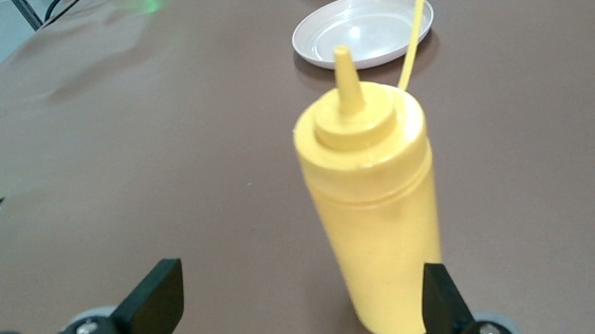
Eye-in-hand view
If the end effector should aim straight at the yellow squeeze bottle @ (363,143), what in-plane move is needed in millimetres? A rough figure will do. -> 23 mm right, 51 mm up.
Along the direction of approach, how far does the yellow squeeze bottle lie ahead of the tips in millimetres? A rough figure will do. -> Approximately 9 mm.
